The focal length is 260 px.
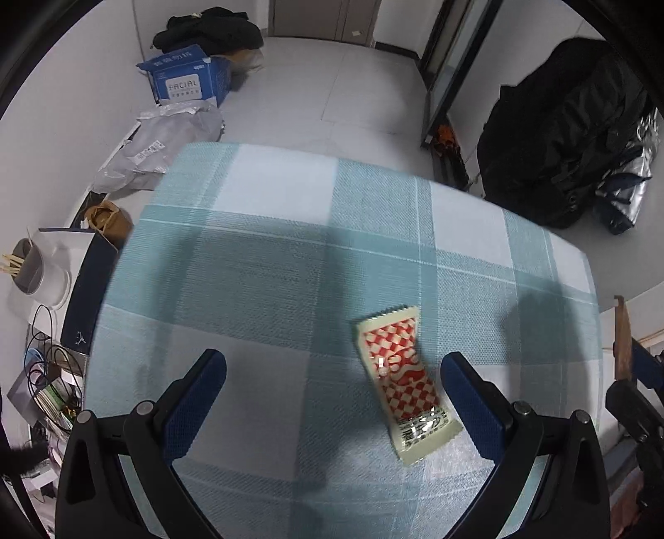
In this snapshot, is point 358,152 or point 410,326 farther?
point 358,152

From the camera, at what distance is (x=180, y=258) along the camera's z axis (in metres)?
0.133

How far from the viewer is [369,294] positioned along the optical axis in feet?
0.465

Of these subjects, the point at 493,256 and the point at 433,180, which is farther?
the point at 433,180

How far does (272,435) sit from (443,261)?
0.145 metres

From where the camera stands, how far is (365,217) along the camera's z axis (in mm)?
159

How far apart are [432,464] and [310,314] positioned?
114mm

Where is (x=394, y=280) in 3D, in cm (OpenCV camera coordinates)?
(3.7, -0.1, 14.7)

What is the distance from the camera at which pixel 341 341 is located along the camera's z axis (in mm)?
131

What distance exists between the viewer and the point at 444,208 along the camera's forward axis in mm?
172

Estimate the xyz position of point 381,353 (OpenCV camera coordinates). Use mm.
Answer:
(25, 35, 123)

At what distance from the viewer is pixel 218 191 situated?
15.2 cm

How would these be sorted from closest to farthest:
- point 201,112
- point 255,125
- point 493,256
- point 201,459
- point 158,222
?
point 201,459, point 158,222, point 493,256, point 201,112, point 255,125

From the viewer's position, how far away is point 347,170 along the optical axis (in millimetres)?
171

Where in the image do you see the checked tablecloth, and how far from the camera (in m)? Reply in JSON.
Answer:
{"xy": [291, 257], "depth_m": 0.143}

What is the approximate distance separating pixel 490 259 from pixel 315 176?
141 mm

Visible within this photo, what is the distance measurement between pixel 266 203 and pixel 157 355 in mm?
112

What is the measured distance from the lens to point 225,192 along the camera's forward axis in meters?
0.153
